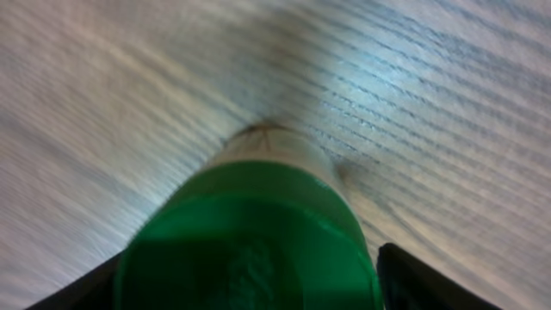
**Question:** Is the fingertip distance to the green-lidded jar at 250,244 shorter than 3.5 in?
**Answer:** yep

